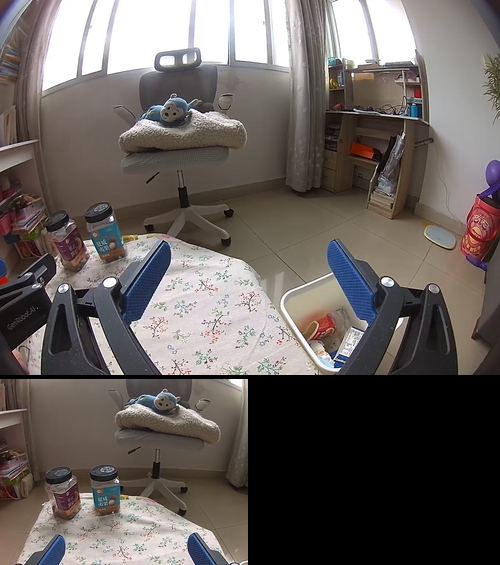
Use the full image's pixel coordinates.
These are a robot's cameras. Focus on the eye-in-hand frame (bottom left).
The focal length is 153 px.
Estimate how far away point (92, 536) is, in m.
0.454
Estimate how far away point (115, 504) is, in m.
0.533
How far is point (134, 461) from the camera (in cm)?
138.6
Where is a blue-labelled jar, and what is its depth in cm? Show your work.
Position in the image: (105, 491)
Endpoints: (102, 464), (110, 513)
Size in pixels = √((110 − 102)² + (513 − 464)²) = 50 px
True size ≈ 17.5 cm
Distance from the camera = focal length × true size ÷ size in pixels = 153 × 17.5 ÷ 50 = 53.5 cm
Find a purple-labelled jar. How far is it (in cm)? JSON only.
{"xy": [63, 494], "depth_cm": 46.0}
